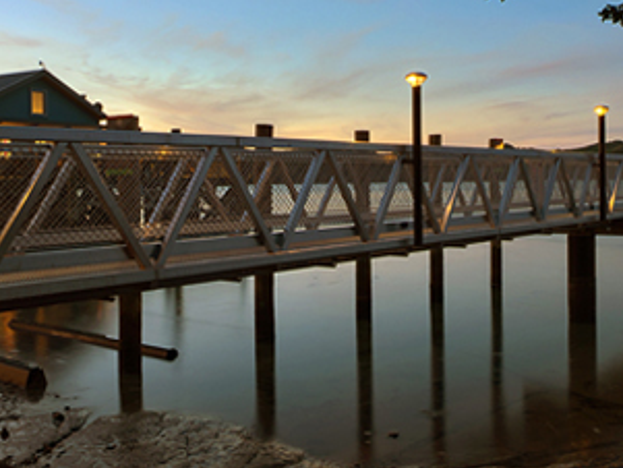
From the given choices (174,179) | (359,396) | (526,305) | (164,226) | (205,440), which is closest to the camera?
(174,179)

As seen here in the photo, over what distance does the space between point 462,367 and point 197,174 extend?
32.9 feet

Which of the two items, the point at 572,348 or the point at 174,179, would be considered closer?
the point at 174,179

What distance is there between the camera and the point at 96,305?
876 inches

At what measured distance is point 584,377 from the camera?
14122 mm

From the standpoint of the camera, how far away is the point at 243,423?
37.4ft

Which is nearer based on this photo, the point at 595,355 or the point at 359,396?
the point at 359,396

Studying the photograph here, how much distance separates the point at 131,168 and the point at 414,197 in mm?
4543

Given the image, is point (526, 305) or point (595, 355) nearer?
point (595, 355)

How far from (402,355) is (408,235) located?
6403 mm

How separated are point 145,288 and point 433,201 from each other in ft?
18.1

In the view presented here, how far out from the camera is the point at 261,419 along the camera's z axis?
38.2 feet

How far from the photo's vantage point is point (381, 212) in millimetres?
9577

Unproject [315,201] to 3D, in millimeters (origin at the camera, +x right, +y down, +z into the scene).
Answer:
(60, -503, 10227)

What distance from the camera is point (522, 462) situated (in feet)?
30.5

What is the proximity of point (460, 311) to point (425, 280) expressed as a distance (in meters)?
6.75

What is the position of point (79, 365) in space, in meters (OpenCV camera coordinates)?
(-4.92, 2.75, 14.55)

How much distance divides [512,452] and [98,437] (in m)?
6.01

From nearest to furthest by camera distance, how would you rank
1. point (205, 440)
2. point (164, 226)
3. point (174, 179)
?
1. point (174, 179)
2. point (164, 226)
3. point (205, 440)

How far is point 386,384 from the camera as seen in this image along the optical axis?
44.9 feet

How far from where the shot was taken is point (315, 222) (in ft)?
32.7

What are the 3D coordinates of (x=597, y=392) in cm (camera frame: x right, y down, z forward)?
(534, 292, 1306)

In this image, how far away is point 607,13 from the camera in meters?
6.91
